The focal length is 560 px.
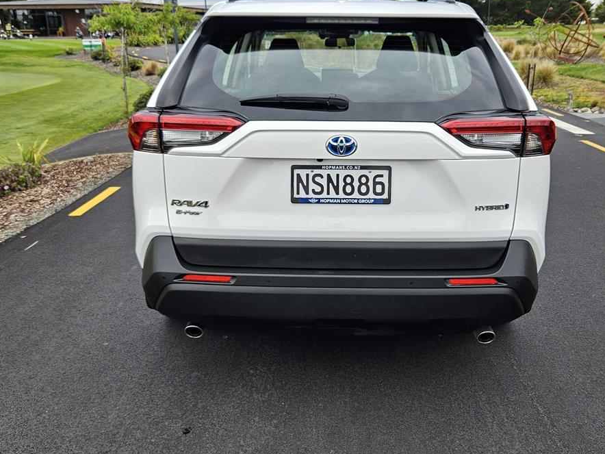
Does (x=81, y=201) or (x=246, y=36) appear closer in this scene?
(x=246, y=36)

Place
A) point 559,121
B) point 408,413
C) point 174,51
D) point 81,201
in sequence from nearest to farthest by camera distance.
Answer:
point 408,413 < point 81,201 < point 559,121 < point 174,51

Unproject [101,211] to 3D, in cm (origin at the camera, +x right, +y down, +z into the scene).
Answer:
(-220, -17, 629)

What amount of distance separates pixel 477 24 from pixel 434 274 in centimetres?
118

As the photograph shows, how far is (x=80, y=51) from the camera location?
4534 centimetres

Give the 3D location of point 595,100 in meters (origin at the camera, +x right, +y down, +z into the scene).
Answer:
(8.39, -3.62, 15.59)

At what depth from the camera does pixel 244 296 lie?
7.94 ft

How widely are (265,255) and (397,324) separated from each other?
0.65 meters

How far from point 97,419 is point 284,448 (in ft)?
3.00

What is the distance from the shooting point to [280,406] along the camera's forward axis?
9.17 ft

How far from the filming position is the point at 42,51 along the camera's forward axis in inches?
1708

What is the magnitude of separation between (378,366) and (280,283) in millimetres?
1029

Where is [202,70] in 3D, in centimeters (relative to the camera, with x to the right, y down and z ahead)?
(-44, -69, 248)

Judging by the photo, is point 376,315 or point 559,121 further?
point 559,121

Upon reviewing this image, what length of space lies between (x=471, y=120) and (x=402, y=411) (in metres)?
1.42

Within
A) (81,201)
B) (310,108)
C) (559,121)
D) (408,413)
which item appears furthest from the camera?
(559,121)

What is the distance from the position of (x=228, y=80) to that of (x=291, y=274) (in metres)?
0.90

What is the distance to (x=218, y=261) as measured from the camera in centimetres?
245

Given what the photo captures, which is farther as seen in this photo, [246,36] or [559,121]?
[559,121]

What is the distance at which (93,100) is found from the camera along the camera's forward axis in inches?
818

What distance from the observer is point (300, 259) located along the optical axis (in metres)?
2.41

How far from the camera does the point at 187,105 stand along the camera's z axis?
94.2 inches

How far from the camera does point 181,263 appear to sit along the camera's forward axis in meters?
2.47
